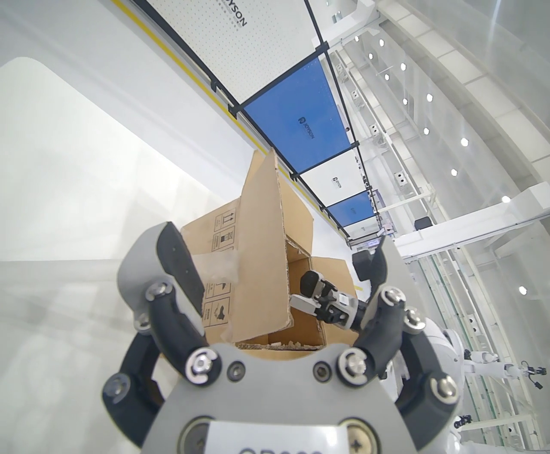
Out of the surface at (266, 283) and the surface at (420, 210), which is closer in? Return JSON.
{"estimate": "surface at (266, 283)"}
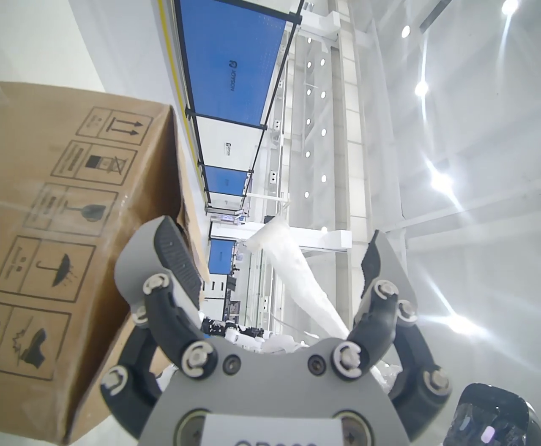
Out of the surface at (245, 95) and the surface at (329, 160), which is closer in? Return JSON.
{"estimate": "surface at (245, 95)"}
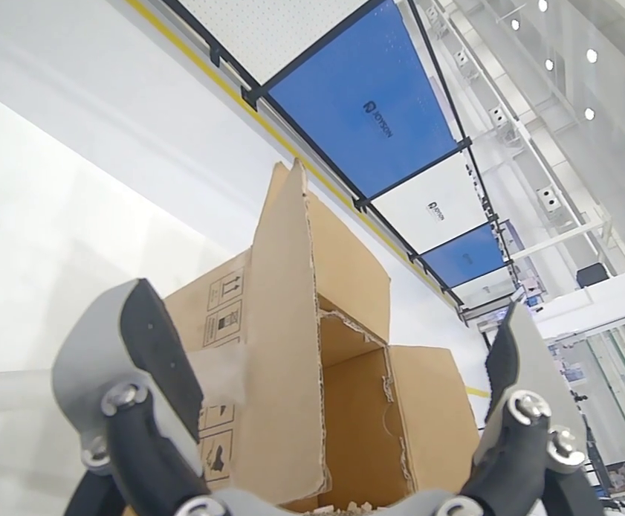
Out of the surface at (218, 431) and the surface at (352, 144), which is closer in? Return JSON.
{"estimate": "surface at (218, 431)"}
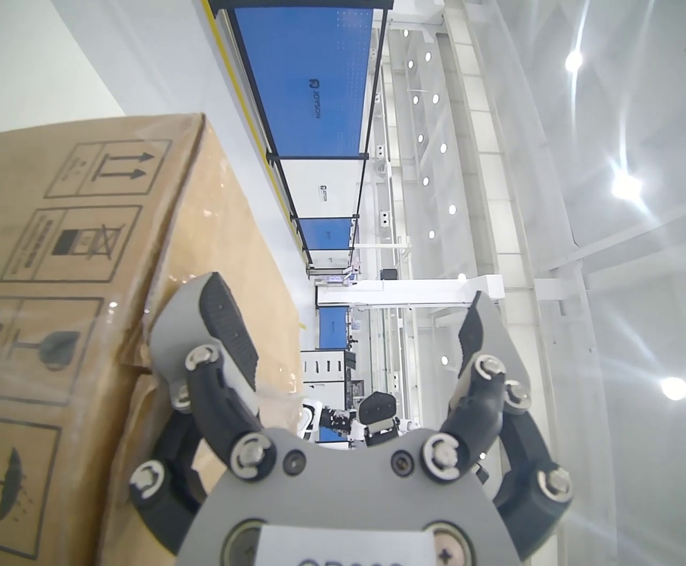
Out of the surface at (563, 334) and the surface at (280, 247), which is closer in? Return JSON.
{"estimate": "surface at (280, 247)"}
